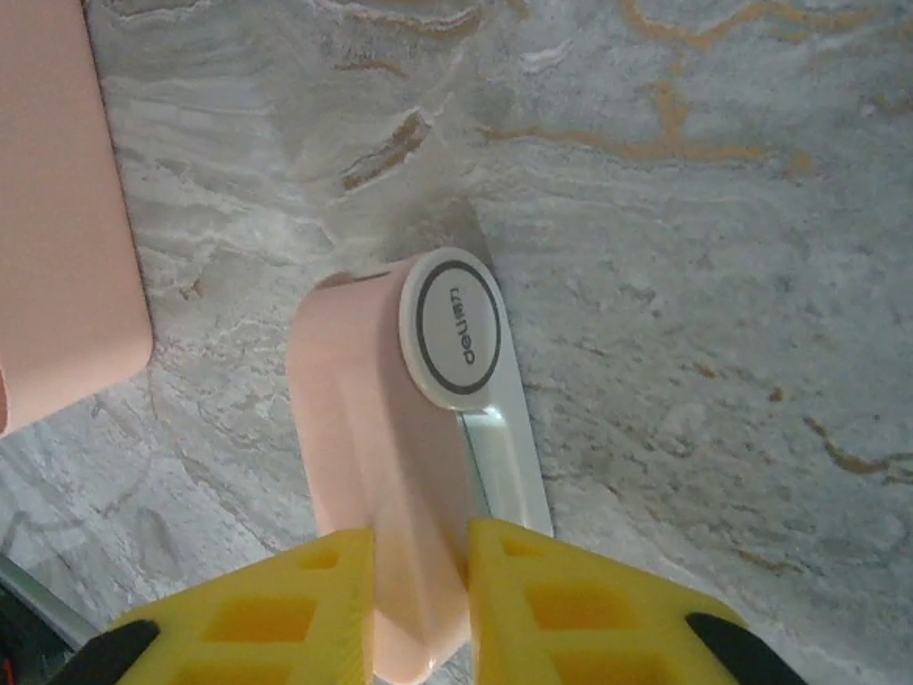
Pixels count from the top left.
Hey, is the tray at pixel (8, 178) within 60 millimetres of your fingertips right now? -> no
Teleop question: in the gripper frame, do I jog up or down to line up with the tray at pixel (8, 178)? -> up
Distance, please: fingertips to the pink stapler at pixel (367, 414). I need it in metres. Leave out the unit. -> 0.024
